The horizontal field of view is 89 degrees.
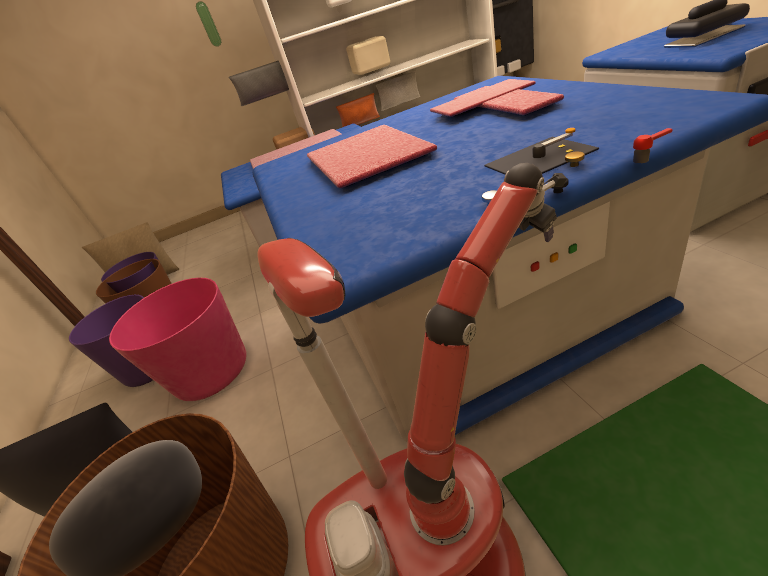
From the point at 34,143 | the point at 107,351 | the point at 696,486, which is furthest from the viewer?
the point at 34,143

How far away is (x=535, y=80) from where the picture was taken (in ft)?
7.12

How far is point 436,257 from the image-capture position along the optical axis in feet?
3.51

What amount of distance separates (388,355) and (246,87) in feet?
8.88

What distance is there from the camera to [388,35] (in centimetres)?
340.8

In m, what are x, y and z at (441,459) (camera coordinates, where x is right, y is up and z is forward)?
(0.121, -0.361, 0.822)

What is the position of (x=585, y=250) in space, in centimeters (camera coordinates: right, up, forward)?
(73.1, 13.6, 141.7)

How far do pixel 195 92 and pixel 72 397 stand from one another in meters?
2.96

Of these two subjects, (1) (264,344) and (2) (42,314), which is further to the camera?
(2) (42,314)

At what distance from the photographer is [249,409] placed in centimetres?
200.8

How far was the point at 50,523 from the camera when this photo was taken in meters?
1.17

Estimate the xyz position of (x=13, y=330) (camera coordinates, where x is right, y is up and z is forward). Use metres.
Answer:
(-2.326, -0.267, 2.454)

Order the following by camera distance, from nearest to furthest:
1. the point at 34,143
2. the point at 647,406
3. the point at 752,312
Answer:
1. the point at 647,406
2. the point at 752,312
3. the point at 34,143

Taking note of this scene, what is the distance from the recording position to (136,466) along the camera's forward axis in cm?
109.2

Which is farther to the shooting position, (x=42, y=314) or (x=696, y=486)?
(x=42, y=314)

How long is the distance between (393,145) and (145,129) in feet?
10.91

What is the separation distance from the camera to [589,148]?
129.4cm

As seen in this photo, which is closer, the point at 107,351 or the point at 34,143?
the point at 107,351

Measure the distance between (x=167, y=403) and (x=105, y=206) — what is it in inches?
113.80

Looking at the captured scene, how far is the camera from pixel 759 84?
1.79 metres

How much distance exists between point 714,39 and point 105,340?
3.54 meters

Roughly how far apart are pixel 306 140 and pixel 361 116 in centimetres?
59.6

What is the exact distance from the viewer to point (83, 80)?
138.18 inches
